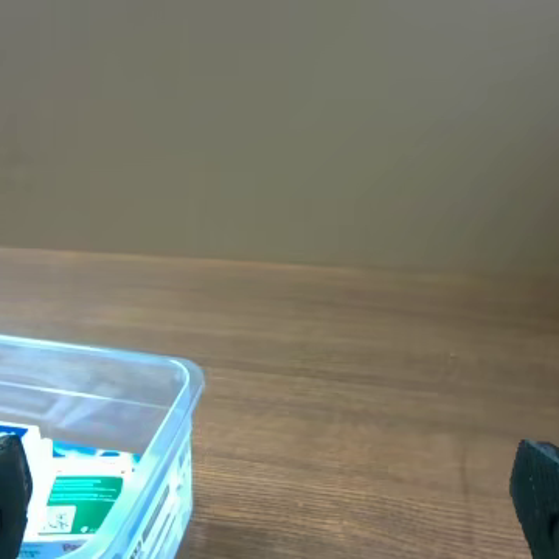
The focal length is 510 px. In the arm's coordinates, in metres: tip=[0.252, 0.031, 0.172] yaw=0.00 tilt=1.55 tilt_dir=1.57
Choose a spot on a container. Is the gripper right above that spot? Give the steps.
Container: pixel (107, 398)
Going straight down, the gripper lands: below the picture
Error right in the picture ≈ -0.107 m
Error up in the picture ≈ 0.172 m
Picture right, in the arm's axes = (cos(yaw), sin(yaw)) = (cos(0.00), sin(0.00)) = (1.000, 0.000)
Picture up, in the arm's axes = (-sin(yaw), cos(yaw)) = (0.000, 1.000)
Move = error right × picture right + error up × picture up = -0.107 × (1.000, 0.000) + 0.172 × (0.000, 1.000) = (-0.107, 0.172) m
New position = tip + move = (0.252, 0.031) + (-0.107, 0.172) = (0.145, 0.203) m
Distance to move = √((-0.107)² + 0.172²) = 0.203 m
Lined up (within 0.02 m)? 0.203 ≥ 0.02, so no
